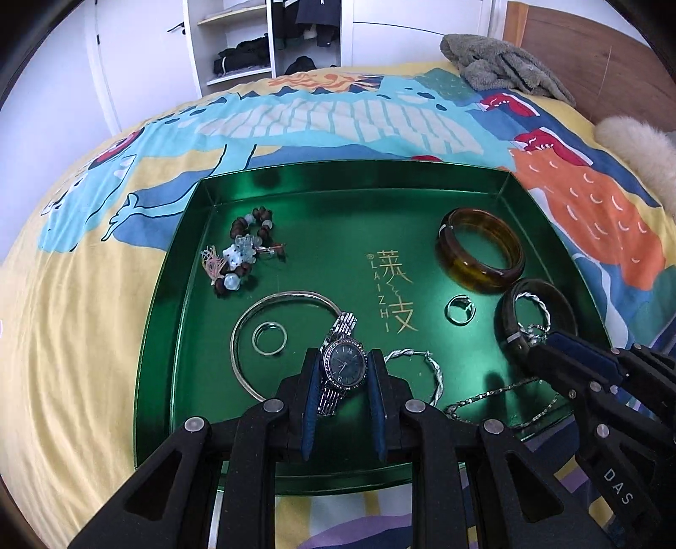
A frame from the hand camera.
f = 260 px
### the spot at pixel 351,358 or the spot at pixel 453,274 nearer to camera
The spot at pixel 351,358

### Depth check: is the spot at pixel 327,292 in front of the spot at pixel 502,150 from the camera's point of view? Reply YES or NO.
YES

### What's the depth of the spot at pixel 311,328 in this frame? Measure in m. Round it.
Around 0.15 metres

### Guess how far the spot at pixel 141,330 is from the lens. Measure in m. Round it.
Around 0.14 metres

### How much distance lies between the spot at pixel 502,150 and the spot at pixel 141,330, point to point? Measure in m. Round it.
Around 0.46 metres

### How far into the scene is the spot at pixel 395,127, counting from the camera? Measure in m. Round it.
Around 0.29 metres

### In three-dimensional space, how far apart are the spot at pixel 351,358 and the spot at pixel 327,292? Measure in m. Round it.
Around 0.06 metres

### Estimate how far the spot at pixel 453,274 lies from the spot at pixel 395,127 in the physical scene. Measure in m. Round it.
Around 0.24 metres

